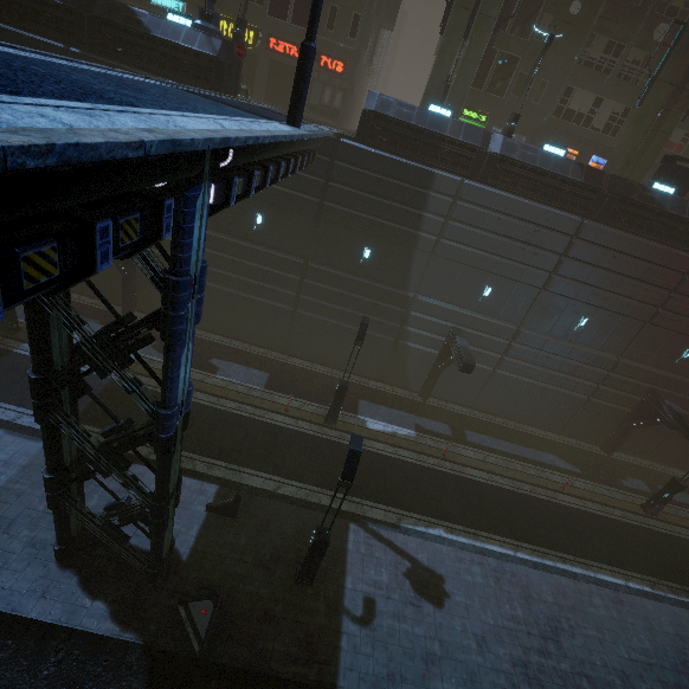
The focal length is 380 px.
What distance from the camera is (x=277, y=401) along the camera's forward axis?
19.0 metres

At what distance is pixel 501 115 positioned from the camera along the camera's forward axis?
82.4 ft

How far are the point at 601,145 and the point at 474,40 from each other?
43.3 ft

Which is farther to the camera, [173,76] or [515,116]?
[515,116]

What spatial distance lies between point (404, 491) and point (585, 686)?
7960mm

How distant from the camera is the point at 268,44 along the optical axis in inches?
953

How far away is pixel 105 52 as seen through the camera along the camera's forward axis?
16.5 metres

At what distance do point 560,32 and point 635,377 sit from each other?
20928 mm

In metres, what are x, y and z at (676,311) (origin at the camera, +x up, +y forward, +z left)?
(1.69, 19.34, -16.98)

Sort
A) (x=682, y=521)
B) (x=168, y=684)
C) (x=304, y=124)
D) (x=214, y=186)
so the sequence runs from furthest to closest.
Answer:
1. (x=682, y=521)
2. (x=304, y=124)
3. (x=168, y=684)
4. (x=214, y=186)

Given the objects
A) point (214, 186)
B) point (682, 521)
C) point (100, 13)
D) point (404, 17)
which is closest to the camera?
point (214, 186)

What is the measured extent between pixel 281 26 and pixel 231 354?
65.8ft

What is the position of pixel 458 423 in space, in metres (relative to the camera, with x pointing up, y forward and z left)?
(-4.50, 21.89, -6.57)

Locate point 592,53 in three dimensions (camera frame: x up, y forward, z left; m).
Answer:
(18.57, 23.81, -15.83)

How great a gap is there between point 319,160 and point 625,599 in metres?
22.3

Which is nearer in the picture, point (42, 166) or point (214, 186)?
point (42, 166)

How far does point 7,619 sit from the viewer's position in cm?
969

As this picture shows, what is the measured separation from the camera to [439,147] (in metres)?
17.2

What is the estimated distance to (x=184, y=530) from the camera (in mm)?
12522

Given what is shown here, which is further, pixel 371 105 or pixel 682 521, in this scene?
pixel 682 521

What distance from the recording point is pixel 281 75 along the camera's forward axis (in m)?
25.2

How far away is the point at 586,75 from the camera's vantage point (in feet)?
77.7

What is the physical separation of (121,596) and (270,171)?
12167 millimetres
